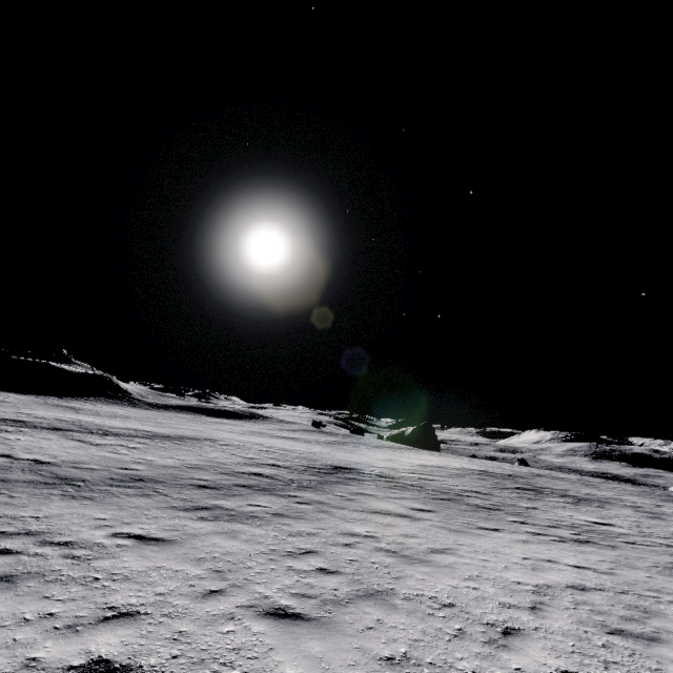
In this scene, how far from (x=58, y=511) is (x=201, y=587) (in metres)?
5.43

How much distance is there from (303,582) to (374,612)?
4.78 ft

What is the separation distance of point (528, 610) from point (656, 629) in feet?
7.56

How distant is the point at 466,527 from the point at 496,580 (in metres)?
4.94

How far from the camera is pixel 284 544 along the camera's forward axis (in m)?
8.06

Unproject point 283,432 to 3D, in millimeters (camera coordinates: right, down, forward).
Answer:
(-8073, 14627, 51156)

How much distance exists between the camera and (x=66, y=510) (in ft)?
27.9

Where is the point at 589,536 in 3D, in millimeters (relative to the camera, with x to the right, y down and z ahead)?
(9905, 7846, 13180)

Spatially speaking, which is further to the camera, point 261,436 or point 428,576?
point 261,436

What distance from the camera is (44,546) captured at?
20.9ft

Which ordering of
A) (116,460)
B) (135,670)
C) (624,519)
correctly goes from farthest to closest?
(624,519)
(116,460)
(135,670)

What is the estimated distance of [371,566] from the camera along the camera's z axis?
291 inches

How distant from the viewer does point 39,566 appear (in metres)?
5.62

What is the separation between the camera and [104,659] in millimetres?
3742

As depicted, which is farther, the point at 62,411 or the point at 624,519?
the point at 62,411

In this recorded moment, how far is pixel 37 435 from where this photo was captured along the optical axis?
1897 centimetres

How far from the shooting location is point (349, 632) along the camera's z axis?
15.8 feet

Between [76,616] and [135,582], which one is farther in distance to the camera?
[135,582]

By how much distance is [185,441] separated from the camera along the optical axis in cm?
2559

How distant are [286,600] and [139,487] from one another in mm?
8649

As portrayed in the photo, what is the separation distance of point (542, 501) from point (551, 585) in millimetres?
15937

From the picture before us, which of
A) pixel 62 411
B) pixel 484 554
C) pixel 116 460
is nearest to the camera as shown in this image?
pixel 484 554

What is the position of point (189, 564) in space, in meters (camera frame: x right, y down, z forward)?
(-2.78, 4.32, 6.38)
